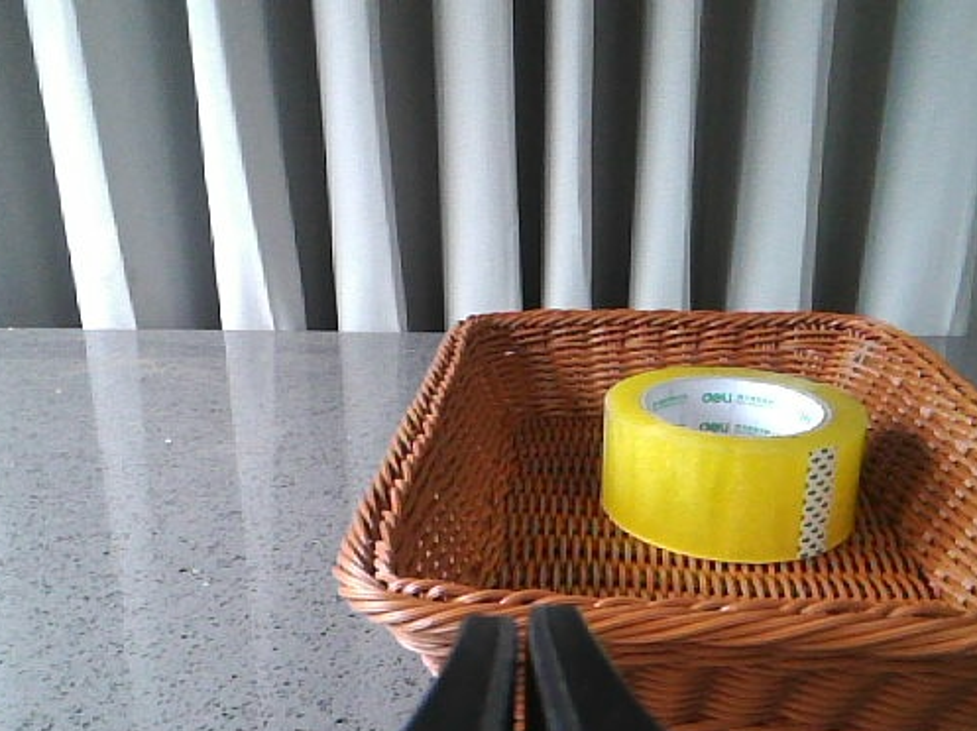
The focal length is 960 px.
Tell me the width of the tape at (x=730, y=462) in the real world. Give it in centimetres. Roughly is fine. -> 10 cm, roughly.
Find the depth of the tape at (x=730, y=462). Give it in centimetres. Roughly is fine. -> Estimated at 37 cm.
